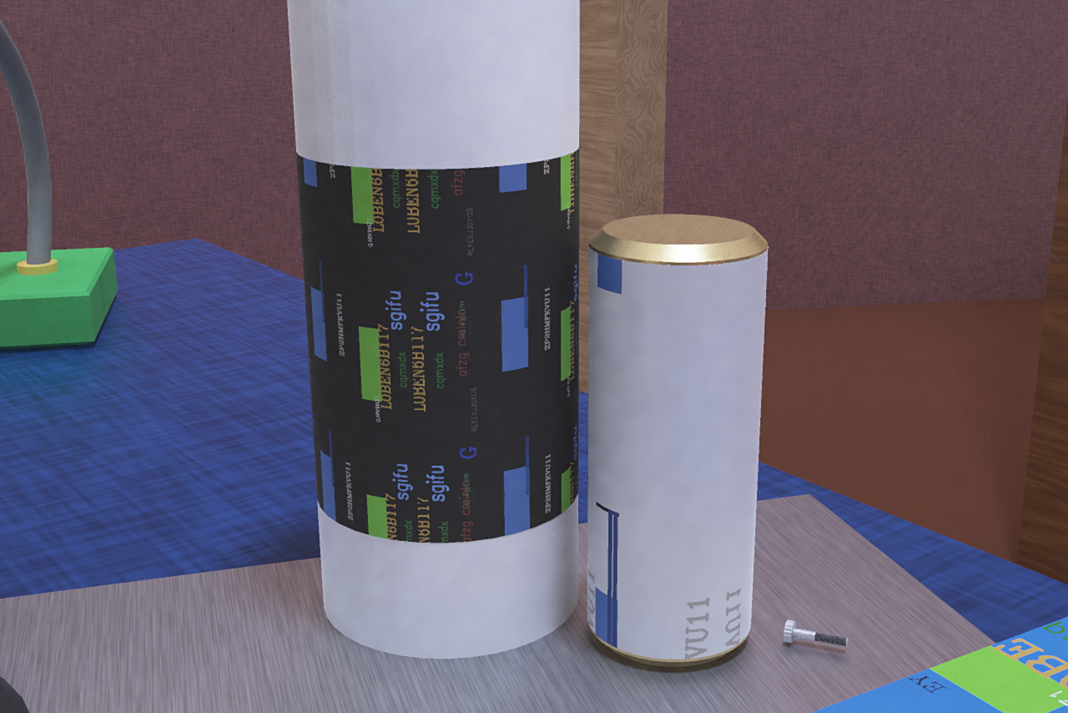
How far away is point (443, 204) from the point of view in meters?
0.38

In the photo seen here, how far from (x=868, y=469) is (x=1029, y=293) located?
128.0 centimetres

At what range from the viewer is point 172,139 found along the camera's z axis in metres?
2.84

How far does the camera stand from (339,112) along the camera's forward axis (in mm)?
376

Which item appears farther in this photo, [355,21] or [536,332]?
[536,332]

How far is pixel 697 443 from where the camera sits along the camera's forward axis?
387 millimetres

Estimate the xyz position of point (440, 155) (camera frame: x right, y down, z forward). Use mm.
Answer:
(-26, -56, 372)

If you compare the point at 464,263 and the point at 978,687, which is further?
the point at 464,263

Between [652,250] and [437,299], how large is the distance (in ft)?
0.21

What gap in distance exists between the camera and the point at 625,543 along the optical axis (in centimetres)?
40.2

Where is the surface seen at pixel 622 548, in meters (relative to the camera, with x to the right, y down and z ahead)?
(0.027, 0.059, 0.403)

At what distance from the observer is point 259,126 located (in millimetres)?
2856

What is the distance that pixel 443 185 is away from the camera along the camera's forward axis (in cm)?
37.5

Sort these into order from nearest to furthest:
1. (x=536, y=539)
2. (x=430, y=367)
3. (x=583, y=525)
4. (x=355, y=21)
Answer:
(x=355, y=21) → (x=430, y=367) → (x=536, y=539) → (x=583, y=525)

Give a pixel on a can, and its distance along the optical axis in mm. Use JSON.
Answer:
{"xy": [673, 434], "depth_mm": 386}

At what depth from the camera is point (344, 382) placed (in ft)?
1.32

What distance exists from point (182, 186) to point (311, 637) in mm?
2574

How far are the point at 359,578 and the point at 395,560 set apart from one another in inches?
0.67
